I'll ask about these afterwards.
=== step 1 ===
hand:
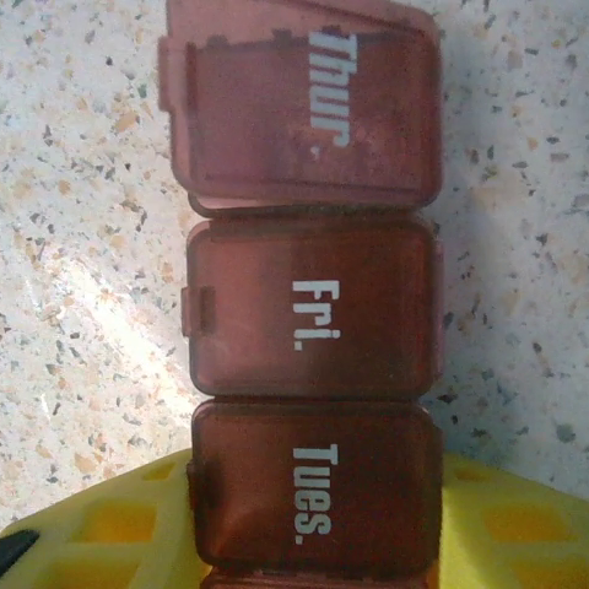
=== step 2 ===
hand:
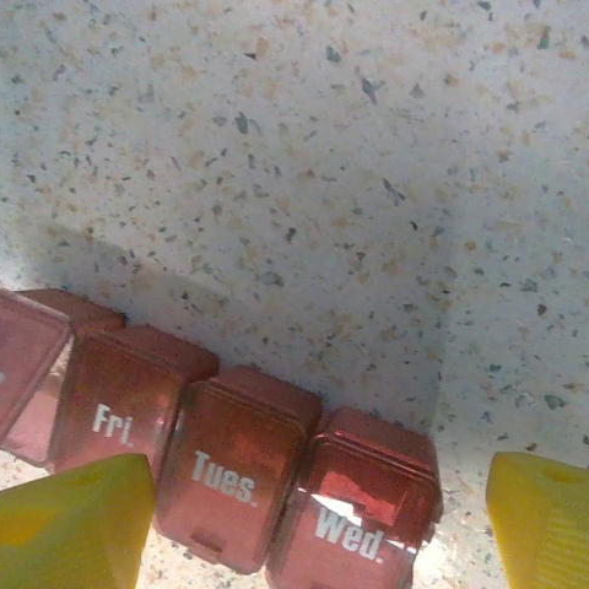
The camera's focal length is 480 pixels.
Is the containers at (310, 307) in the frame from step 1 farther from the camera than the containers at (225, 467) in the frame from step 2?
No.
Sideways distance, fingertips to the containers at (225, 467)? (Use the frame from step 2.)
Left by 20 millimetres.
